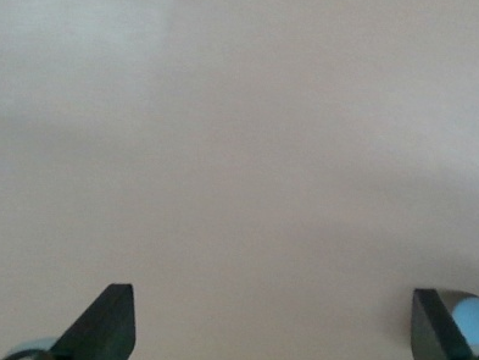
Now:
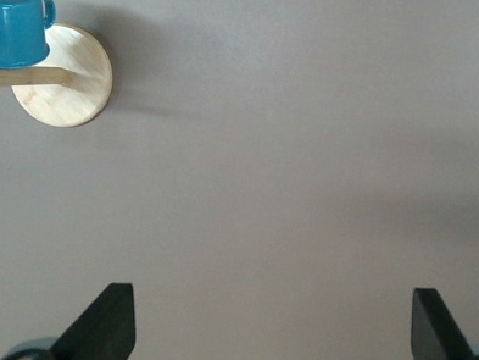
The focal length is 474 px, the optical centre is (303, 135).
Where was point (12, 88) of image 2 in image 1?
out of view
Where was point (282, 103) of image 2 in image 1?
[19, 94]
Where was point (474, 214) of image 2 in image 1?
[219, 262]
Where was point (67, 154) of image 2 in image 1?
out of view
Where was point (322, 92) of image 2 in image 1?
[69, 91]
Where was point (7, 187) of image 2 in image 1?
out of view
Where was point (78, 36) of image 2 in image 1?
out of view
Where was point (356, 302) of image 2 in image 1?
hidden
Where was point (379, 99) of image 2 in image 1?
[133, 113]
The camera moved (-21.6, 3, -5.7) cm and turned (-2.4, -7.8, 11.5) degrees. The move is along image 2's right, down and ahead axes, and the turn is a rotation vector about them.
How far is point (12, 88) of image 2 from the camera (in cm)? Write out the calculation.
Match in image 1: out of view, so can't triangulate
Depth by eye ≈ 60.2 cm
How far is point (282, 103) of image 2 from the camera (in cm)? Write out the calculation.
Match in image 1: (19, 94)
Lens distortion: small
With the camera's turn undone = (19, 94) rotated by (2.4, 7.8, -11.5) degrees = (96, 125)
Disparity in x = 96 - 282 = -186 px
Pixels from centre = 96 - 303 = -207 px
Depth = (focal length × move right - pixels from centre × move ahead) / disparity = (474 × (-21.6) - (-207) × (-5.7)) / (-186) = (-10238.4 - 1179.9) / (-186) = -11418.3 / (-186) = 61.4 cm
